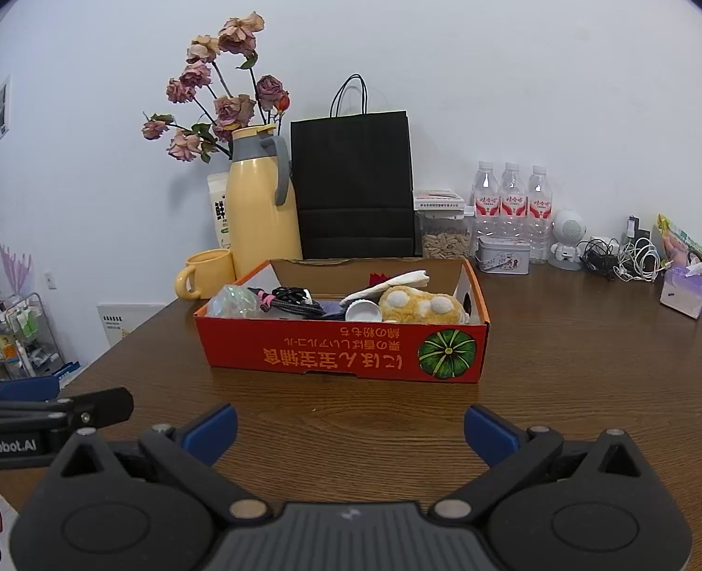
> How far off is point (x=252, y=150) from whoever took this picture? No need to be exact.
59 cm from the camera.
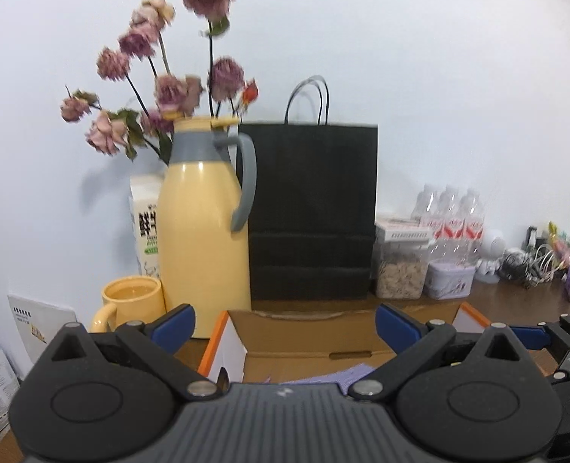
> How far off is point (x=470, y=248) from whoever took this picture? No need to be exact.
57 cm from the camera.
